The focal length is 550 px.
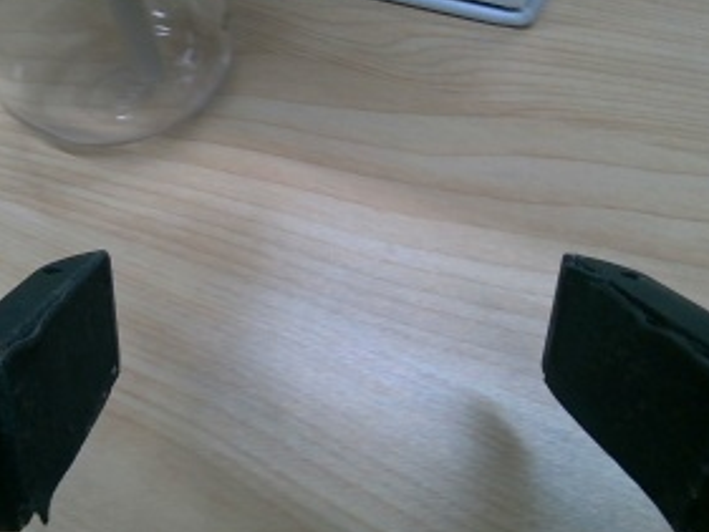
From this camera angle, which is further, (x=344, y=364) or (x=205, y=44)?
(x=205, y=44)

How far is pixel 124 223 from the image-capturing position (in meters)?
0.137

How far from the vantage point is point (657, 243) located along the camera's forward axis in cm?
14.3

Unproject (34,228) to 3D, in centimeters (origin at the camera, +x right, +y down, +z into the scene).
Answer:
(-8.4, -1.0, 13.5)

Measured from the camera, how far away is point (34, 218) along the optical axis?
13.7 centimetres

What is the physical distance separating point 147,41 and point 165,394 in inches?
4.06

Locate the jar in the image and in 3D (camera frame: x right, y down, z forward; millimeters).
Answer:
(87, 49), at (-91, -74, 176)

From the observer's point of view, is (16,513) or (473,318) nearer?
(16,513)

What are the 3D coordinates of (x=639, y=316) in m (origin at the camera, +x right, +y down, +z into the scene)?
(0.038, 0.007, 0.079)

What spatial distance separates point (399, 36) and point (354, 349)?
0.115 metres

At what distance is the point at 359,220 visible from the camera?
0.142 metres

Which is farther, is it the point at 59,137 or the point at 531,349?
the point at 59,137

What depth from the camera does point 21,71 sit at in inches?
6.64

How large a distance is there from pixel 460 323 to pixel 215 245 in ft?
0.202

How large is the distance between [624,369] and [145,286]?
0.326 feet

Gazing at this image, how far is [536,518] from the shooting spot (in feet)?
0.346

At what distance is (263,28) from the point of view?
7.29 inches

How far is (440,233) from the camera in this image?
0.462ft
